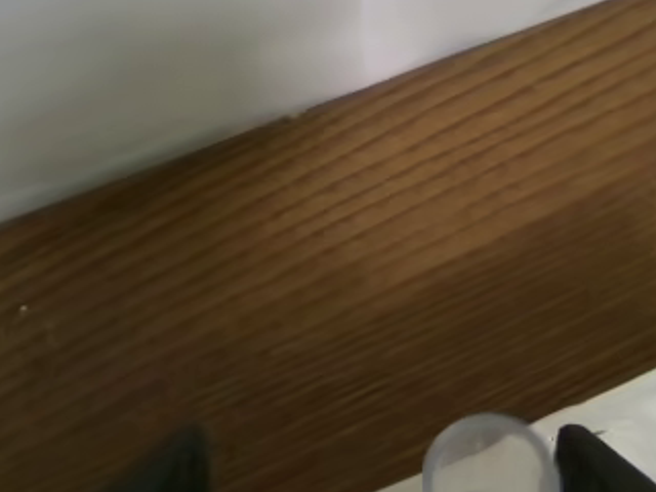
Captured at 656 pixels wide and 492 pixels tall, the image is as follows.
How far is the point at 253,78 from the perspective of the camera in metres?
0.234

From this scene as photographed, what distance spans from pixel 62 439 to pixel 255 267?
0.081 meters

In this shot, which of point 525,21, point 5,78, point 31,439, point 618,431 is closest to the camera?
point 618,431

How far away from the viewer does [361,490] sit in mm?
202

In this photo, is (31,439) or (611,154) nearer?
(31,439)

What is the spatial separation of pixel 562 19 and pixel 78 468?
245 mm

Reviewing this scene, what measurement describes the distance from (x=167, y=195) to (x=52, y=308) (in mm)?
55

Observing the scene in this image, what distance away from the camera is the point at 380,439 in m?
0.208

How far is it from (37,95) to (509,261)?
0.161 meters

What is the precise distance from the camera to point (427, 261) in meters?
0.229

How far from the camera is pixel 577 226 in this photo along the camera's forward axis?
0.753 feet

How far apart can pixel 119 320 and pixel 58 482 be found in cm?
5.3

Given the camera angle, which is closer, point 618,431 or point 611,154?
point 618,431

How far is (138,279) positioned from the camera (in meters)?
0.237

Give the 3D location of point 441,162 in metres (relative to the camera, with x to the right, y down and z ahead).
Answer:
(0.043, -0.031, 0.244)

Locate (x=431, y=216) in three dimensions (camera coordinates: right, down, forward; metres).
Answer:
(0.037, -0.011, 0.236)

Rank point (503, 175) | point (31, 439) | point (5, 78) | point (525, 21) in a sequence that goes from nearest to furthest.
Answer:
1. point (5, 78)
2. point (31, 439)
3. point (503, 175)
4. point (525, 21)

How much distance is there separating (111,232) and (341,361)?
9.7cm

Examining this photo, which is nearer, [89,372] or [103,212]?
[89,372]

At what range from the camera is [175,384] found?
0.222 m

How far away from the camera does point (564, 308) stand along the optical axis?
21.8 cm

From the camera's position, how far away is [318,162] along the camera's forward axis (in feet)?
0.817

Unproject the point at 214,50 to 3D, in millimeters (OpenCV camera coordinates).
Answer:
(-37, -64, 217)
